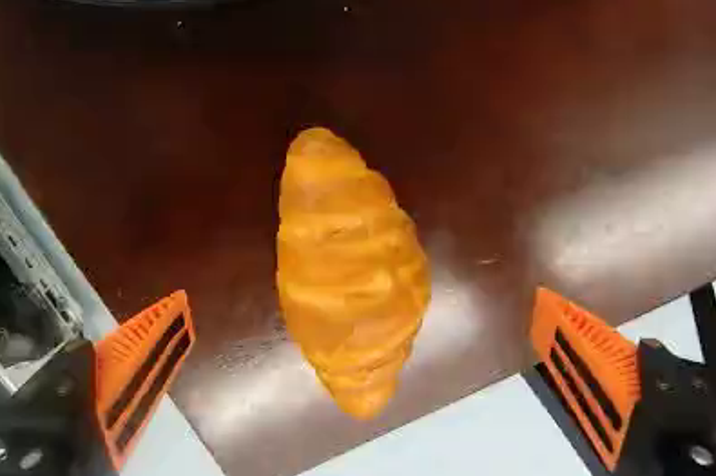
The physical width of the orange croissant comes out to 65 mm.
